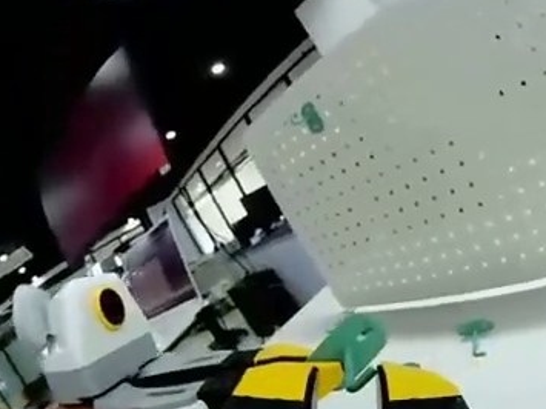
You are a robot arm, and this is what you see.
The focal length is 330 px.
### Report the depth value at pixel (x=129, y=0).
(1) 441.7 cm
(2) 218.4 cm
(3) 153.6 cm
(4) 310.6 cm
2

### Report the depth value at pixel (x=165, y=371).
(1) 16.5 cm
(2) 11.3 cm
1

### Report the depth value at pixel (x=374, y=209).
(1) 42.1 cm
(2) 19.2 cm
1

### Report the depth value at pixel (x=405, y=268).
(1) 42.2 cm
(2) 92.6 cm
1

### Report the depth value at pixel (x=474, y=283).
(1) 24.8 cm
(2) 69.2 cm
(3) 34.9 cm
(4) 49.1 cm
3

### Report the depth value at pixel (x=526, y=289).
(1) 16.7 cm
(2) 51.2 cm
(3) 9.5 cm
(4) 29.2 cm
4

